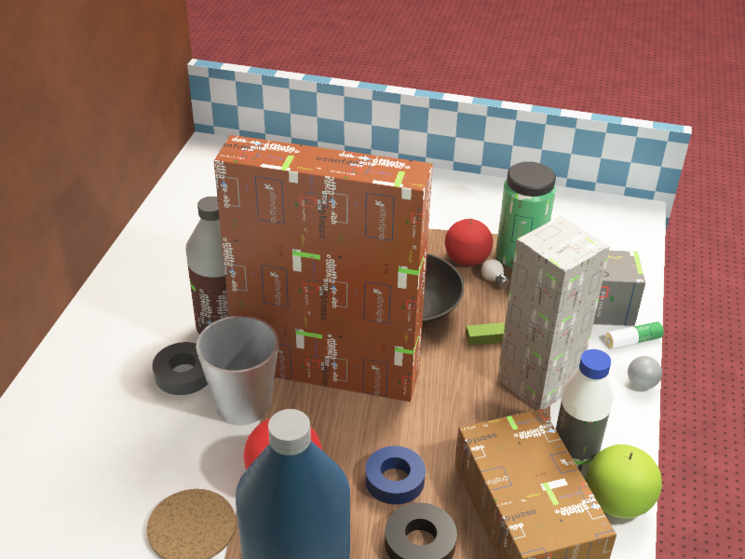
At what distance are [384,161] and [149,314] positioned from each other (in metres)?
0.428

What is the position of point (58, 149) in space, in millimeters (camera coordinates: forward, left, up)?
(1182, 374, 155)

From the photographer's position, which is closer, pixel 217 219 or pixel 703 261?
pixel 217 219

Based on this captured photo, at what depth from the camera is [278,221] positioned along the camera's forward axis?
102.6 centimetres

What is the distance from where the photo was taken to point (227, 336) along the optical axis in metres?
1.124

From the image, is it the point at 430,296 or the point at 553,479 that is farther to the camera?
the point at 430,296

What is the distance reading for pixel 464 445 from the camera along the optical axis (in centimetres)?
103.6

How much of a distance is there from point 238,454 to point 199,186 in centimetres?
52.3

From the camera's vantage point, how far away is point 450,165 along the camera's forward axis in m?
1.523

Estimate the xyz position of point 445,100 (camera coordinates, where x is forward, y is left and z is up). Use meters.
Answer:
(1.454, -0.107, 0.263)

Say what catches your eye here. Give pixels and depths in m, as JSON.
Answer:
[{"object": "block", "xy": [484, 334], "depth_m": 1.221}]

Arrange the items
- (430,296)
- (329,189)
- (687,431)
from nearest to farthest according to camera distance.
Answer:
(329,189) < (430,296) < (687,431)

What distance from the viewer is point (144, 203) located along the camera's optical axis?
4.744 feet

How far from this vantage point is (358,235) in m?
1.014

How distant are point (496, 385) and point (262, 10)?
3.089m

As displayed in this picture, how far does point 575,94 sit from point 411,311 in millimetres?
2609

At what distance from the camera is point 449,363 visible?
120.2 cm

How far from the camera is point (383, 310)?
1072mm
